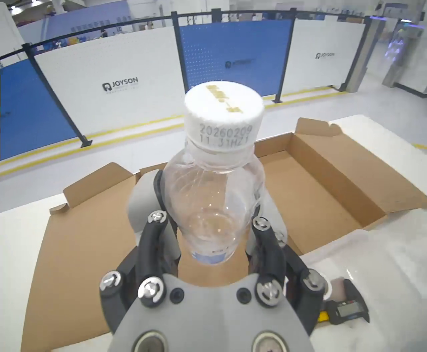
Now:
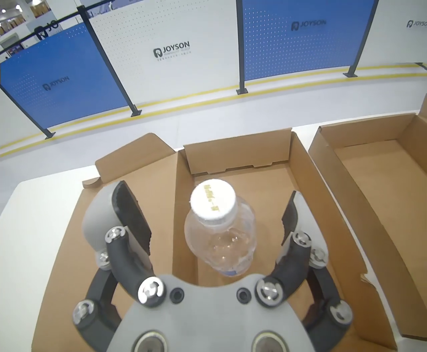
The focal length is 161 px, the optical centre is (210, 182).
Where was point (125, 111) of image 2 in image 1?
[74, 142]
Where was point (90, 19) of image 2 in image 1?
[36, 56]
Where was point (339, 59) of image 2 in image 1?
[266, 89]
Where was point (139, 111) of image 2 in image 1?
[90, 141]
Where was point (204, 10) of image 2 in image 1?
[149, 51]
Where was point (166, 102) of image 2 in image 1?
[119, 131]
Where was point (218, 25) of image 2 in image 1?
[163, 64]
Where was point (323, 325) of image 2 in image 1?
on the gripper
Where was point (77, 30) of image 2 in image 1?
[21, 67]
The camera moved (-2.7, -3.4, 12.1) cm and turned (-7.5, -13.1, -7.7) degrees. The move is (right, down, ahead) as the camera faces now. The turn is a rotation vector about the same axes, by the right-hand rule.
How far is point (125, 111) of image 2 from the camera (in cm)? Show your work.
In image 1: (74, 142)
Lens distortion: too large to triangulate
Depth ≈ 221.9 cm
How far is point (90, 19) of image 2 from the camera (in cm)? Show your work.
In image 1: (36, 56)
Lens distortion: too large to triangulate
Depth ≈ 139.3 cm
